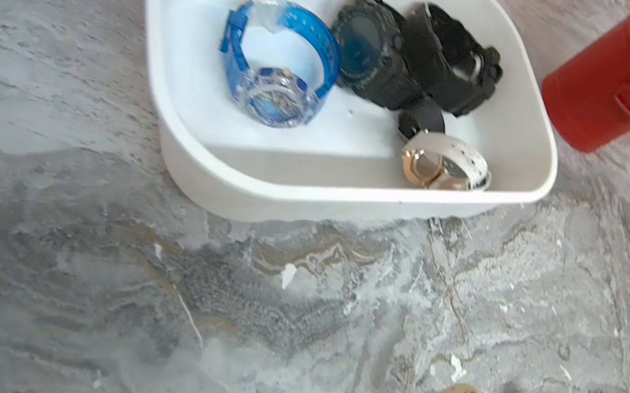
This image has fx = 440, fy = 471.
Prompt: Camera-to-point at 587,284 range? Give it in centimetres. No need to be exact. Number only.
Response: 33

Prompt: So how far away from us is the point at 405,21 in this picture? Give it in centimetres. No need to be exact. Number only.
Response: 29

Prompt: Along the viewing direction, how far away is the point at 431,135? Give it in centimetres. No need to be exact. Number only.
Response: 26

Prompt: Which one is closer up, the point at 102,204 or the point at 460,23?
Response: point at 102,204

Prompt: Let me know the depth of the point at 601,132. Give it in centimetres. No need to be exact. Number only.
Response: 36

